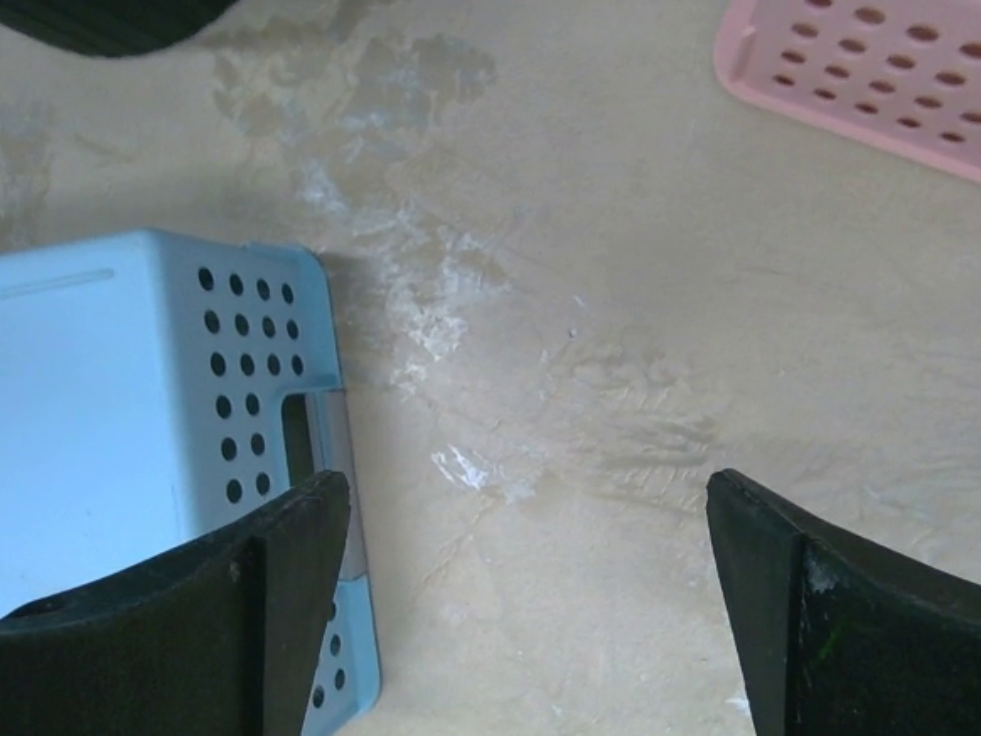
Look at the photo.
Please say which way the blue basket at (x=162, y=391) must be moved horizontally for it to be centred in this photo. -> right
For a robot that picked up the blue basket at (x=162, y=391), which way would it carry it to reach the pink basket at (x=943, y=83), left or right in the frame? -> right
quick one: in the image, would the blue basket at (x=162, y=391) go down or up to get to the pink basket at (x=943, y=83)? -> up
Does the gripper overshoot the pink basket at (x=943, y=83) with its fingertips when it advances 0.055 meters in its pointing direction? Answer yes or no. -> No
